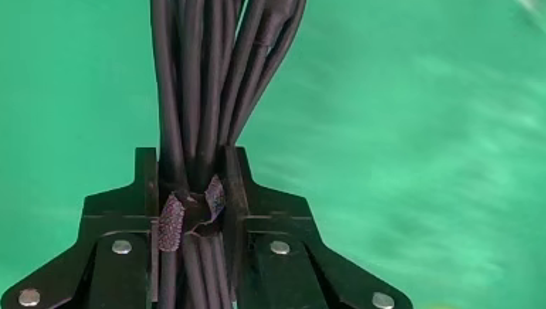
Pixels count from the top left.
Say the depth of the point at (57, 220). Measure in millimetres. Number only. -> 246
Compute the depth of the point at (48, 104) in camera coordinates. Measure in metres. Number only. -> 0.236
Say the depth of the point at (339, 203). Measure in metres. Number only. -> 0.238
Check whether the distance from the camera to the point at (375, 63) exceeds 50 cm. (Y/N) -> N.
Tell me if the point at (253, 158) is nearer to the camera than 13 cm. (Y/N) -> N.
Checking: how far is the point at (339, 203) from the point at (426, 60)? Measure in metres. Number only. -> 0.059
